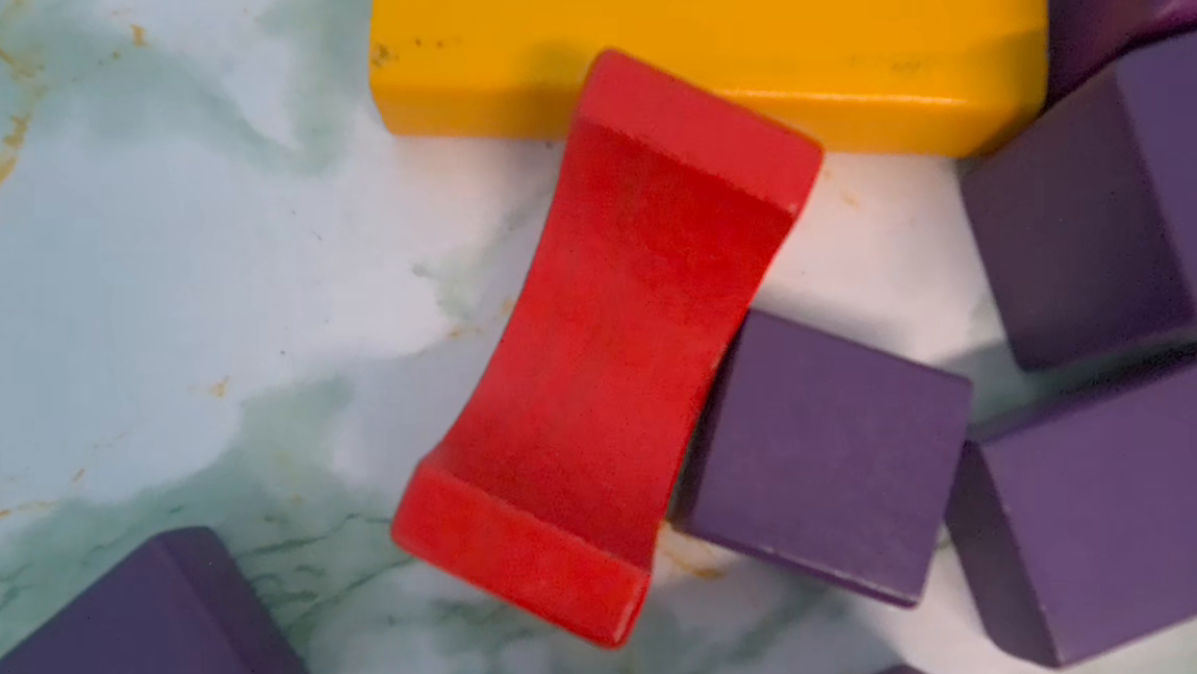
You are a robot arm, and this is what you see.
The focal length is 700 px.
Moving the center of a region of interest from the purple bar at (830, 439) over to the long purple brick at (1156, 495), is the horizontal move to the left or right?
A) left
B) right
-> B)
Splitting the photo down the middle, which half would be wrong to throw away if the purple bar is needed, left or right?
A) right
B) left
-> A)
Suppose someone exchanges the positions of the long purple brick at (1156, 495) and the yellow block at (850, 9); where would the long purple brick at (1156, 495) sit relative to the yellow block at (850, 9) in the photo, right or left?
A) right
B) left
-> B)
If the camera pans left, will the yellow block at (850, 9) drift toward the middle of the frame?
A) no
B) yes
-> A)
